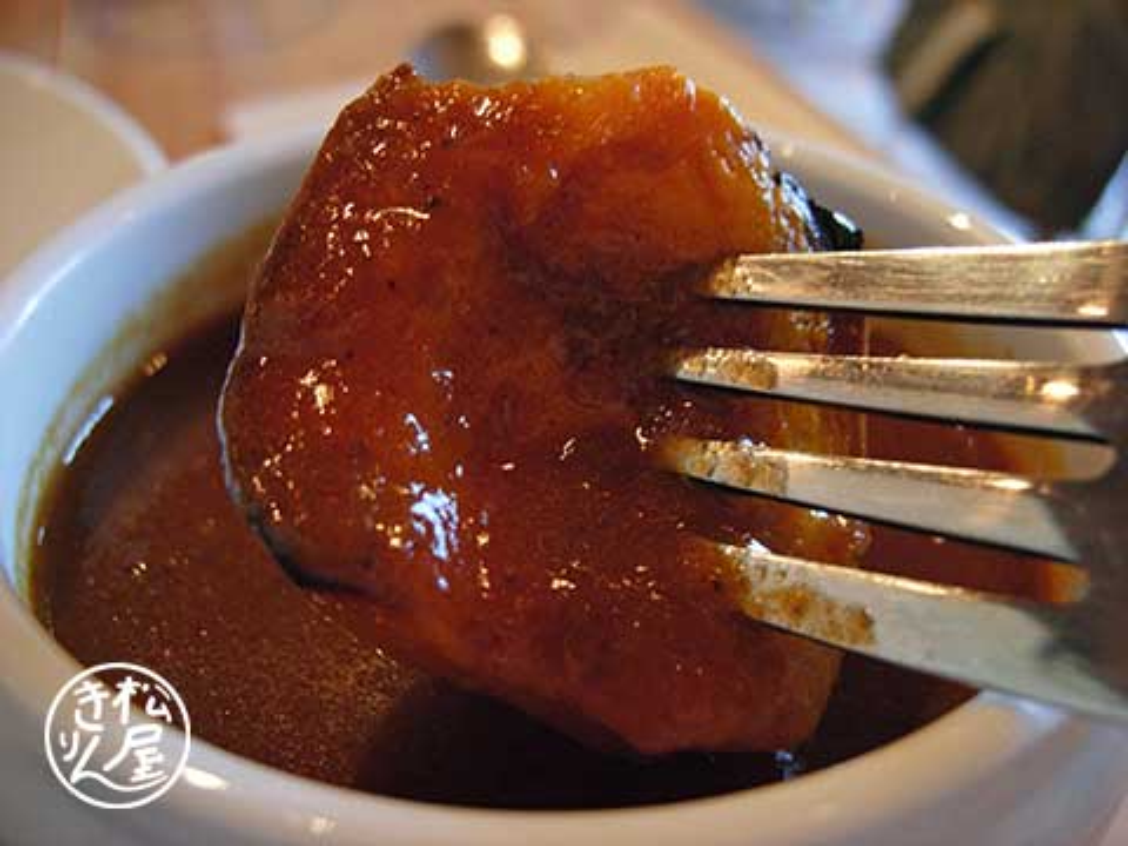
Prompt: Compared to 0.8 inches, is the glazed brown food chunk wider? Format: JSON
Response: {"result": true}

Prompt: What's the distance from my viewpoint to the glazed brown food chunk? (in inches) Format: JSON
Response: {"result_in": 6.0}

